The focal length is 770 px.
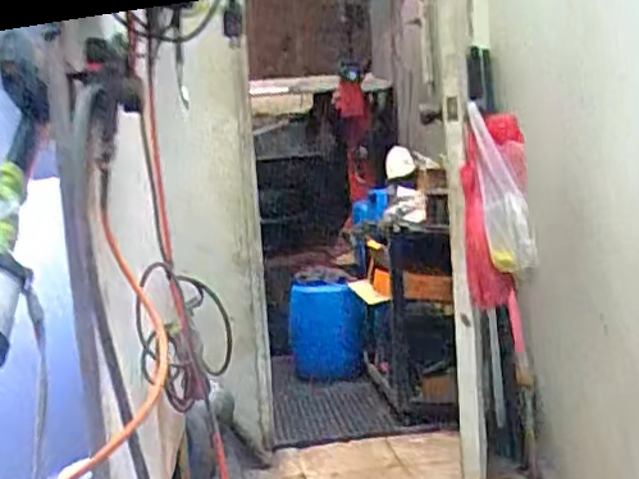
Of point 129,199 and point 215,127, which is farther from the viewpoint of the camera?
point 215,127

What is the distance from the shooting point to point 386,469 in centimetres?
215.3

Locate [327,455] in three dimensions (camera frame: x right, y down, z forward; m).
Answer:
(0.023, 0.643, 2.287)

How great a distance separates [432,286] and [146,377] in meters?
1.676

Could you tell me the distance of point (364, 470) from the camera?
216.4 cm

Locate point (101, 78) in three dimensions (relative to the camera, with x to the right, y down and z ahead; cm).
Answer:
(-27.6, -20.4, 95.9)

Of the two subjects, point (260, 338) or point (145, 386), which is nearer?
point (145, 386)

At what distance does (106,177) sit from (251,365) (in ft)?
5.249

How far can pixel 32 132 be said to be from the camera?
846mm

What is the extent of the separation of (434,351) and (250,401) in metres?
0.642

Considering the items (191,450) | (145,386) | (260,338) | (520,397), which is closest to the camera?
(145,386)

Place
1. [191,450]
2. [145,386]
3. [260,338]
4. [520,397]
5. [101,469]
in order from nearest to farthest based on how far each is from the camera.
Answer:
[101,469] → [145,386] → [191,450] → [520,397] → [260,338]

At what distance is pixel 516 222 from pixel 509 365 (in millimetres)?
608

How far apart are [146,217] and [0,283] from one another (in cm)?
43.4

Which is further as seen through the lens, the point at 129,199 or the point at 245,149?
the point at 245,149

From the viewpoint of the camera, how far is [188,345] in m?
1.126

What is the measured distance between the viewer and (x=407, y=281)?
2738 mm

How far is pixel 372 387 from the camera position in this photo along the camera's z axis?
290.5cm

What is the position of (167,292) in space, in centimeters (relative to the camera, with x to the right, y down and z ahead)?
(-22.5, 7.9, 112.2)

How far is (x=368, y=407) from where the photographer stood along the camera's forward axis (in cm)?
291.5

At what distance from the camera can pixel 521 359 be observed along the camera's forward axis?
6.704 feet

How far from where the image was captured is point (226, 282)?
8.201 feet

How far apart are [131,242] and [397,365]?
173.6 centimetres
